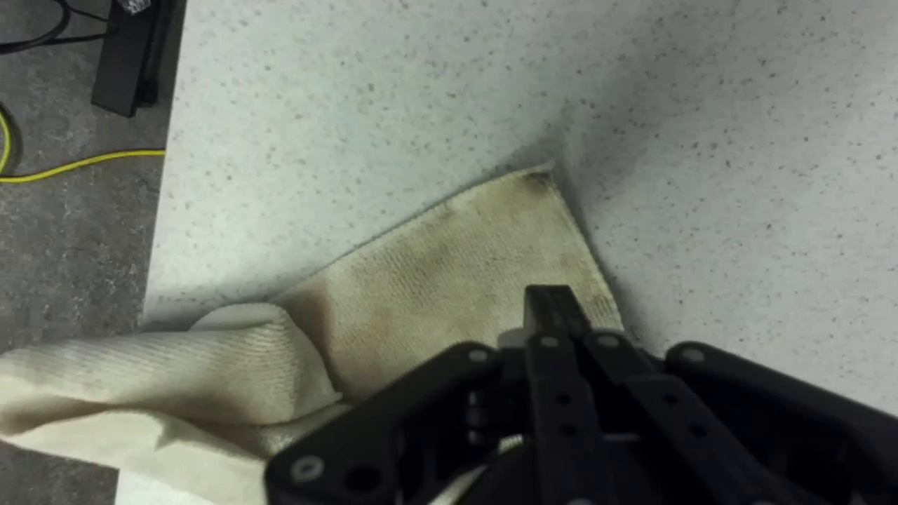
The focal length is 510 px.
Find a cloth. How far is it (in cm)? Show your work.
Location: (176, 407)
Opposite edges: (60, 455), (596, 265)
Span in the image = sqrt((596 - 60)^2 + (455 - 265)^2) = 569 px
True span ≈ 23.4 cm
Depth = focal length * true span / span in the image = 510 * 23.4 / 569 = 21.0 cm
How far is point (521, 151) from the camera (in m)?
0.204
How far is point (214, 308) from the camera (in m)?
0.215
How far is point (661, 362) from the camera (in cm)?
12.5
